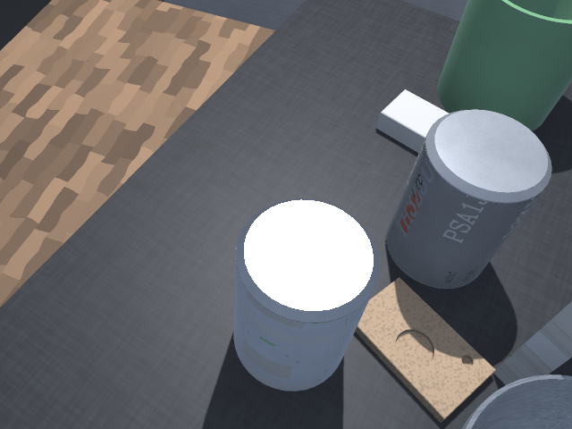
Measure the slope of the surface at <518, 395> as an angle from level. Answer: Approximately 80°.
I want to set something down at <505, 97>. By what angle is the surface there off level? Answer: Approximately 88°.
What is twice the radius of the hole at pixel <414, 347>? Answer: Approximately 2.5cm.
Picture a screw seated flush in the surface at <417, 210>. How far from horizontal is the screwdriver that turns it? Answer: Approximately 0°.
